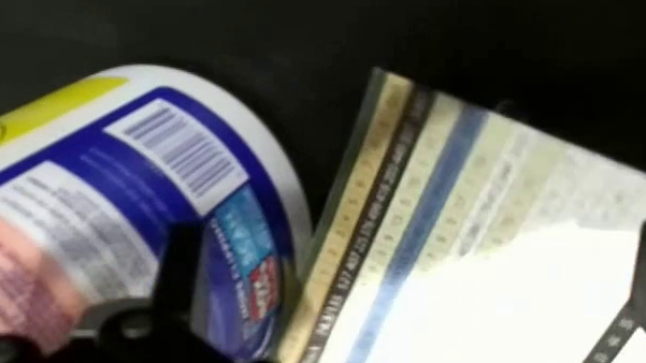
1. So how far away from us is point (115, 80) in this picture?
0.221 metres.
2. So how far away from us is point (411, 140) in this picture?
0.222 metres.
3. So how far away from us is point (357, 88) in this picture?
0.228 metres.
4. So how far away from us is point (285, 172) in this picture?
0.226 metres.
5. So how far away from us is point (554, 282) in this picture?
0.223 metres.
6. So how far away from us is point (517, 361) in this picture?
0.235 metres.
